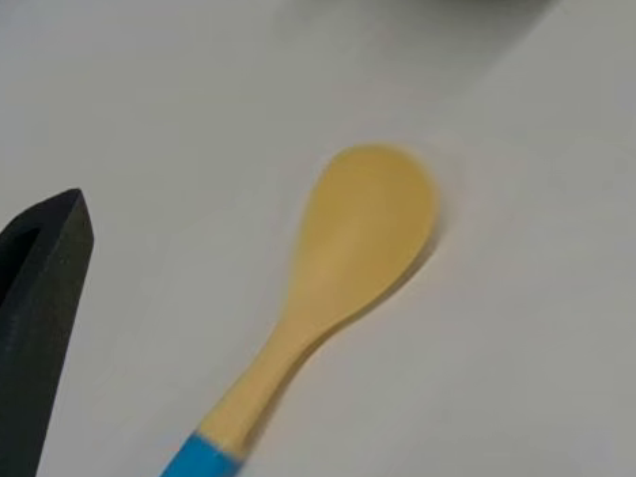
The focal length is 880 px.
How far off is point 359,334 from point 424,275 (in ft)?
0.09

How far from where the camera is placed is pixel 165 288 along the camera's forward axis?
289 mm

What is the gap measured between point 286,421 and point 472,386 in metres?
0.06

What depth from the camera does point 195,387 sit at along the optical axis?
0.894ft

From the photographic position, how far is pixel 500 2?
0.29 metres

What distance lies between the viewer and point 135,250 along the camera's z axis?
29.8cm

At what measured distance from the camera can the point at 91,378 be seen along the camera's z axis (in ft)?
0.94

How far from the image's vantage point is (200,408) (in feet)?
0.88

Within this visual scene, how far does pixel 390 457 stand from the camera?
245mm

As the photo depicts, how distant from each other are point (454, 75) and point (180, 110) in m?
0.10

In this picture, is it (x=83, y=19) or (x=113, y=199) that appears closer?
(x=113, y=199)

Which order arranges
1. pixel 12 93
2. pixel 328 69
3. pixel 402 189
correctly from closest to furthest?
pixel 402 189 < pixel 328 69 < pixel 12 93

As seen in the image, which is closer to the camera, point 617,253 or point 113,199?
point 617,253

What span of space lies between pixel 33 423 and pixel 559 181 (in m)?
0.20

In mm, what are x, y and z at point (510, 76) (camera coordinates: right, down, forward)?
(62, -52, 279)

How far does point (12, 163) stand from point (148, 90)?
0.06 m

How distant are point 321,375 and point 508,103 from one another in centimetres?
10.4

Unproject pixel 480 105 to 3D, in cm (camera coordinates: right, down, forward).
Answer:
(5.2, -4.2, 27.9)

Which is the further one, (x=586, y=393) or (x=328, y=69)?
(x=328, y=69)

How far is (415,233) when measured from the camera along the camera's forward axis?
0.853ft

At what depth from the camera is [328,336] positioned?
0.866ft

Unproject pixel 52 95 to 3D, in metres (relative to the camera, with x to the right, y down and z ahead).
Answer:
(-0.099, -0.054, 0.336)

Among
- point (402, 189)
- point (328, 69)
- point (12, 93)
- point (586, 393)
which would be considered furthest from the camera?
point (12, 93)
